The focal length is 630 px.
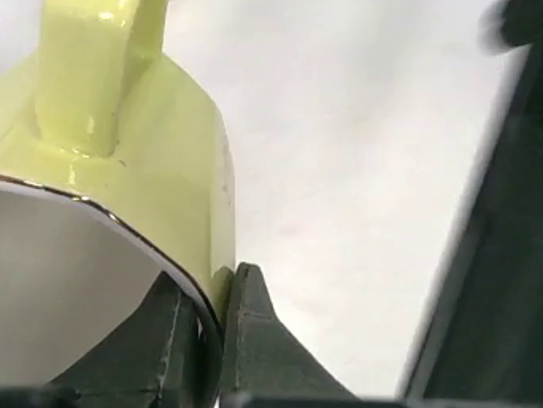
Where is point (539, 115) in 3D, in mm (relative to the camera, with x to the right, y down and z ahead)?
(219, -73, 522)

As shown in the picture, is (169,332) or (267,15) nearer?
(169,332)

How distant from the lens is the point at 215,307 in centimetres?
11.3

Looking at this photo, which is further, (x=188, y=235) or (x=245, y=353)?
(x=188, y=235)

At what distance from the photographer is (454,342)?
48.3 cm

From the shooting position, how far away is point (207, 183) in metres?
0.14

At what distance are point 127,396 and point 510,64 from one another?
513 millimetres

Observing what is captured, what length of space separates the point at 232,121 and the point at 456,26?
204 millimetres

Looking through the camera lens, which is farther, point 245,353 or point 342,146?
point 342,146

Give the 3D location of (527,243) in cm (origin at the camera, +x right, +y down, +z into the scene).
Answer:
(20.5, 3.2, 50.9)

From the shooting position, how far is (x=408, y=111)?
486 millimetres

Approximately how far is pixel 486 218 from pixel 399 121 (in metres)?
0.10

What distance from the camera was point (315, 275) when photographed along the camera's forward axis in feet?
1.48

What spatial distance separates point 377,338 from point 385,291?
0.116 ft

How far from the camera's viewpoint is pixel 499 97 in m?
0.51

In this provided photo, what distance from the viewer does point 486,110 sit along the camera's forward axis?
0.51 meters

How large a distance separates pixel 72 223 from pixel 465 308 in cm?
39.9

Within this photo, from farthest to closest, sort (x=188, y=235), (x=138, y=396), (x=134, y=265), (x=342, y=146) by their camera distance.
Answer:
(x=342, y=146) > (x=134, y=265) > (x=188, y=235) > (x=138, y=396)

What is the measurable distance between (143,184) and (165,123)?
0.03 m

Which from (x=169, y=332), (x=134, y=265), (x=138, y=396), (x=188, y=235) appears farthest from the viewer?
(x=134, y=265)

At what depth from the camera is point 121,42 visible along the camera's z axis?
0.10 metres

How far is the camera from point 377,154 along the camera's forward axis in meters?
0.47

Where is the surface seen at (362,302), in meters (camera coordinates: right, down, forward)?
(0.066, 0.072, 0.462)
